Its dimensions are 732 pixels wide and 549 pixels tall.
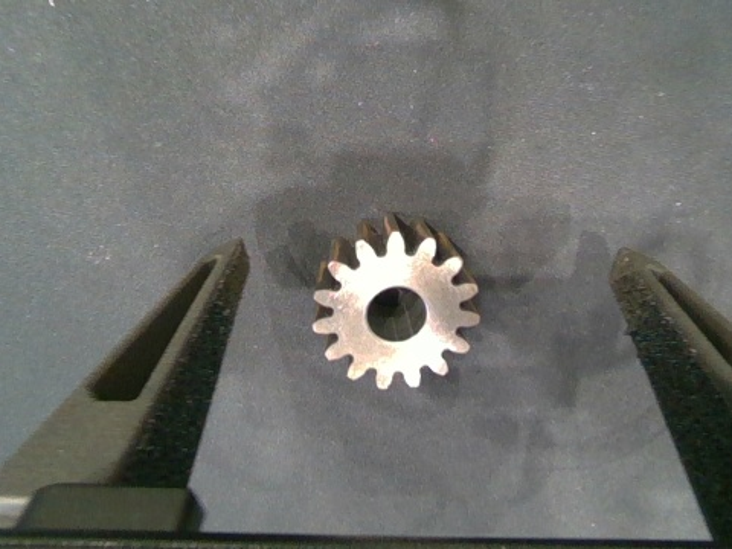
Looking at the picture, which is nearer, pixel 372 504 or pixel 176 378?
pixel 176 378

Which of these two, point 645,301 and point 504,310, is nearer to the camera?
point 645,301

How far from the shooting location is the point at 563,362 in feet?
0.519

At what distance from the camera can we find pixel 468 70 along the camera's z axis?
0.421ft

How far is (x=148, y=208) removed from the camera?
13.8 cm

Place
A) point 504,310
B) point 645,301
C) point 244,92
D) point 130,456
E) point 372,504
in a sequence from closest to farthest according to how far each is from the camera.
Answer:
1. point 130,456
2. point 645,301
3. point 244,92
4. point 504,310
5. point 372,504

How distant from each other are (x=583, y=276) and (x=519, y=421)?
2.12 inches

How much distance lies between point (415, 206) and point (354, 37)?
0.047m

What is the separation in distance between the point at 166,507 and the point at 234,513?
126 mm

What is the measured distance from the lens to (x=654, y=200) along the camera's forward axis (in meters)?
0.141

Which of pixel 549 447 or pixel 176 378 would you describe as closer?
pixel 176 378

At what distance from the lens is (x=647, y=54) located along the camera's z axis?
0.128 metres

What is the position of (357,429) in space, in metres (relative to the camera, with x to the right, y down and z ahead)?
(-0.003, 0.051, 0.164)

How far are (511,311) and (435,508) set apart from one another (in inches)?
3.11

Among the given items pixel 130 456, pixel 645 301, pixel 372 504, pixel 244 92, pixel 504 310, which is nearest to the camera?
pixel 130 456

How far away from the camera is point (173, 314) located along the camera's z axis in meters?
0.099

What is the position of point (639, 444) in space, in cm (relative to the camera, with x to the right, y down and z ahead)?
(9.7, 6.0, 17.0)

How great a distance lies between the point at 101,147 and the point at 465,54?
3.87 inches

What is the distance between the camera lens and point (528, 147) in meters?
0.135

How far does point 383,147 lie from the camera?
5.28 inches

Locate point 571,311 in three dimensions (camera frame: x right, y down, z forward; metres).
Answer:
(0.064, 0.012, 0.152)

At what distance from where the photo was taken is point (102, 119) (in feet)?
0.426

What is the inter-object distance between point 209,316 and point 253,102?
6.0cm
